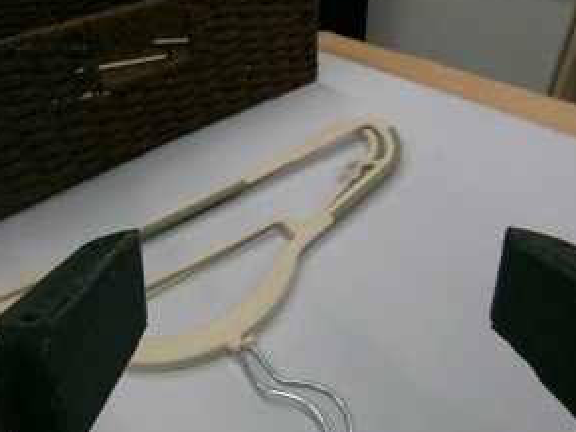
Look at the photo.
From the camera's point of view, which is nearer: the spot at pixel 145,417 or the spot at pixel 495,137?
the spot at pixel 145,417
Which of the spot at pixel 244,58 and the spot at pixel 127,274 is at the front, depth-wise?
the spot at pixel 127,274
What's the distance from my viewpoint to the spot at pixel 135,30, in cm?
about 33.3 cm
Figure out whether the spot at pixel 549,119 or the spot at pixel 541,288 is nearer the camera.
the spot at pixel 541,288
